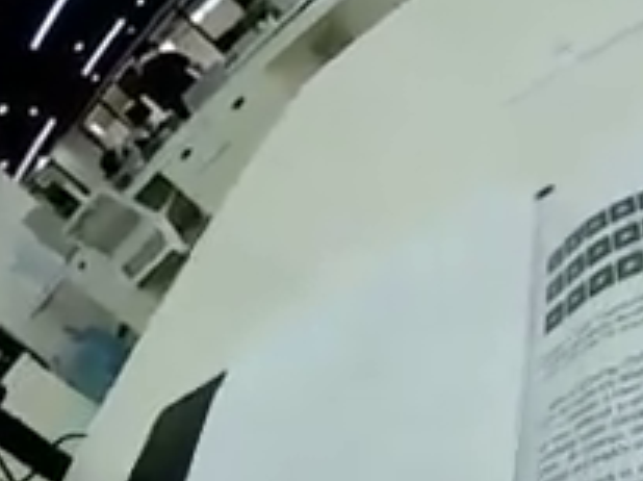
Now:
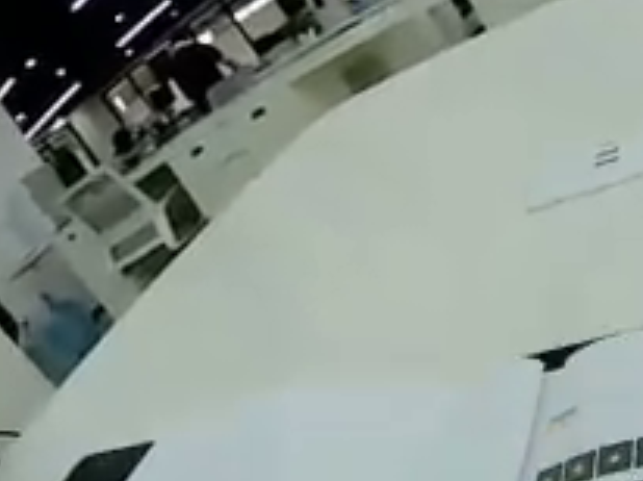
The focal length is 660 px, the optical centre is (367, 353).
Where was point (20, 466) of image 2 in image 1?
[101, 443]
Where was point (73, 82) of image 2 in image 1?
[47, 119]
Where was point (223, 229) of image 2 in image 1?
[238, 202]
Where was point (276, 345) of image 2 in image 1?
[316, 264]
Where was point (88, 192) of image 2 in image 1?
[89, 217]
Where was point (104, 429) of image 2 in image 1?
[176, 382]
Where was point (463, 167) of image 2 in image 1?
[444, 88]
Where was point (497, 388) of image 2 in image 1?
[505, 220]
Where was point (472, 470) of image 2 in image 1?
[498, 274]
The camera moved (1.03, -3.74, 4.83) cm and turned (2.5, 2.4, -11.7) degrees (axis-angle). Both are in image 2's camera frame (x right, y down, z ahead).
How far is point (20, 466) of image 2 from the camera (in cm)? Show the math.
In image 1: (101, 443)
Lens distortion: too large to triangulate
Estimated depth ≈ 43.8 cm
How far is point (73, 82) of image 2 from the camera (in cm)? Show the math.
In image 1: (47, 119)
Lens distortion: too large to triangulate
Estimated depth ≈ 550.8 cm
